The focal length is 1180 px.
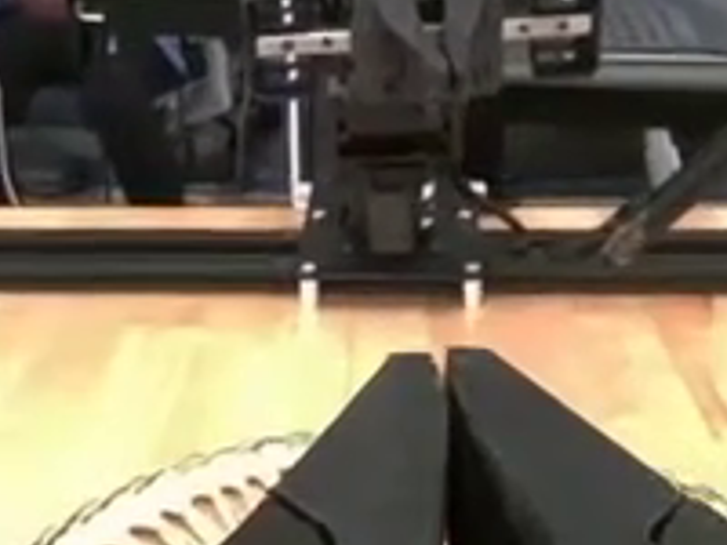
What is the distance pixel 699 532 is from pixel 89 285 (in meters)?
0.749

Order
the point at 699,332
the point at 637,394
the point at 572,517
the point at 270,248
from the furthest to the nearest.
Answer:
1. the point at 270,248
2. the point at 699,332
3. the point at 637,394
4. the point at 572,517

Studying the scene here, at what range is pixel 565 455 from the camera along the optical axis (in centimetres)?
8.1

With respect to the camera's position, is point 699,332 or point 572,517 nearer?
point 572,517

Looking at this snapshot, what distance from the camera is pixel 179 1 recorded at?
3.863 ft

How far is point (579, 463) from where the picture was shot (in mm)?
80

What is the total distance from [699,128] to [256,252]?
1.686 feet

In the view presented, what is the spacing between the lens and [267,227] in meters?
0.875

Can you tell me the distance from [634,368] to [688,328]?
68 mm

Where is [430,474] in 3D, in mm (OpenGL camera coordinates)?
(4, -13, -79)

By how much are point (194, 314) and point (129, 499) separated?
0.725 feet

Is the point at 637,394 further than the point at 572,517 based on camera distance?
Yes

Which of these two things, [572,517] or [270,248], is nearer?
[572,517]

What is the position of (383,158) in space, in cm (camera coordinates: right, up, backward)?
(1.2, 7.5, -76.7)

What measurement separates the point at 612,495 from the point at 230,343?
65.0 cm

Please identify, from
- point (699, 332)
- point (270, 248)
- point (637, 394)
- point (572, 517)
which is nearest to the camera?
point (572, 517)

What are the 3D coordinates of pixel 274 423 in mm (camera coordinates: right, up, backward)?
(-48, -79, -627)

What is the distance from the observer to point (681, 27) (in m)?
1.211

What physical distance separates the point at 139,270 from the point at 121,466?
0.234m

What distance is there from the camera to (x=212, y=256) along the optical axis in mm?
818

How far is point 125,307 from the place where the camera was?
2.512 ft

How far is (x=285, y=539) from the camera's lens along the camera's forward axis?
6.9 cm

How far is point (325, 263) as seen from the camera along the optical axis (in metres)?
0.781
